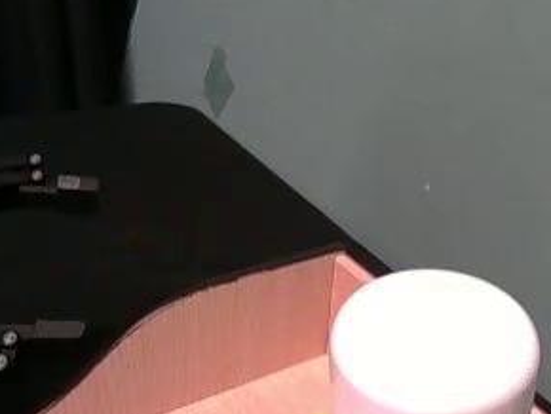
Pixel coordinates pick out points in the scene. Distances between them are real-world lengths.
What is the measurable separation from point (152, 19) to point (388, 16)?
47.0 centimetres

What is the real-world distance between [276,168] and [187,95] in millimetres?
211

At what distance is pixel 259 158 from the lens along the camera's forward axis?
75.4cm

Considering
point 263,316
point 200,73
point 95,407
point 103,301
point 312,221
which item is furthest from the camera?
point 200,73

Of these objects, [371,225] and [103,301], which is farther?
[371,225]

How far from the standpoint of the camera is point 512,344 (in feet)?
0.379

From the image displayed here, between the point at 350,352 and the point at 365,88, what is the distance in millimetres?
467

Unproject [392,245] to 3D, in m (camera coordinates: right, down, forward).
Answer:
(0.092, 0.031, 0.579)

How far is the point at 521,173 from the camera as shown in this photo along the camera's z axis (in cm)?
43.8

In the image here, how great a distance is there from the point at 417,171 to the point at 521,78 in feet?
0.409

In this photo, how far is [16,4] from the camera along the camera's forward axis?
0.926 m

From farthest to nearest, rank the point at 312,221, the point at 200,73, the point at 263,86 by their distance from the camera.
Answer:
the point at 200,73 > the point at 263,86 > the point at 312,221

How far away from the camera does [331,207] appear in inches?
25.52

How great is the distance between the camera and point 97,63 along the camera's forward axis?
973mm

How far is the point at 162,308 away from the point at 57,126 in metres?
0.541

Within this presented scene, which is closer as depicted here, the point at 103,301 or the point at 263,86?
the point at 103,301

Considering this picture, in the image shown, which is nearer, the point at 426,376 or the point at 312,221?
the point at 426,376

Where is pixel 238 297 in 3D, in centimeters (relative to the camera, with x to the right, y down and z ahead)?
(-1.4, 3.6, 30.3)

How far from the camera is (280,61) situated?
675 millimetres

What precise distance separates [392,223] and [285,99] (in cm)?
17.4

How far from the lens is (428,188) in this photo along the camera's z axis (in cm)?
52.2

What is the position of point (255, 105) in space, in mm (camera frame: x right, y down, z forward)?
(-17, -98, 739)

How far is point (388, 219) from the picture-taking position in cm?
57.4
